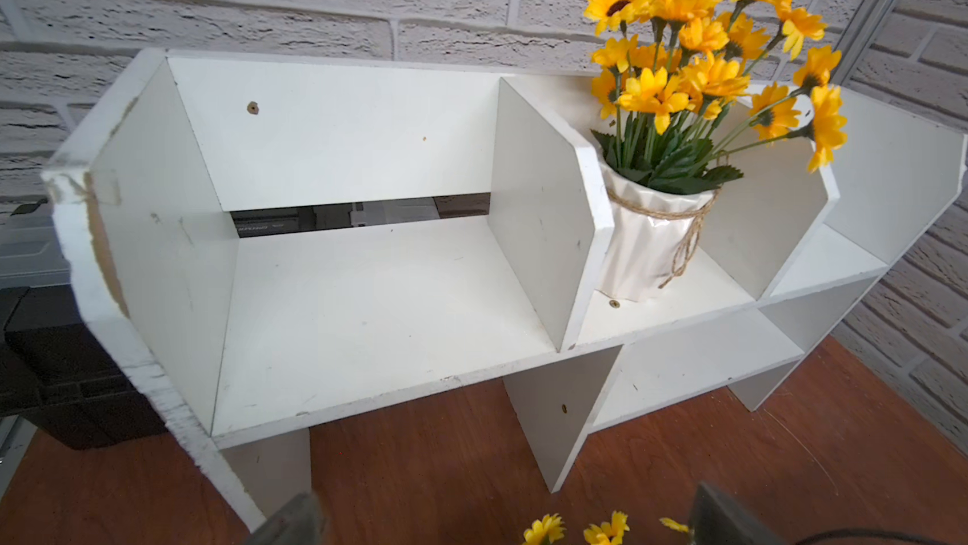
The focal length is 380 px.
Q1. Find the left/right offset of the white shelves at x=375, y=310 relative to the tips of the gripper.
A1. Around 8.7cm to the left.

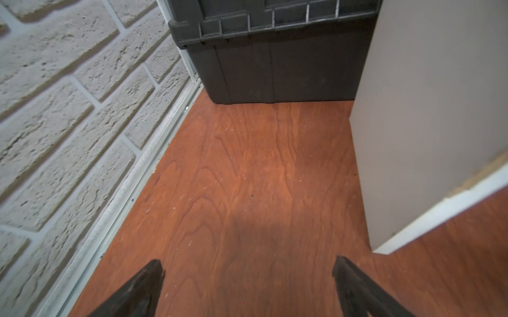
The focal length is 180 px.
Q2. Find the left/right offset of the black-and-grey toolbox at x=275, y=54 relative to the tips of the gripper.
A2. Around 2.9cm to the right.

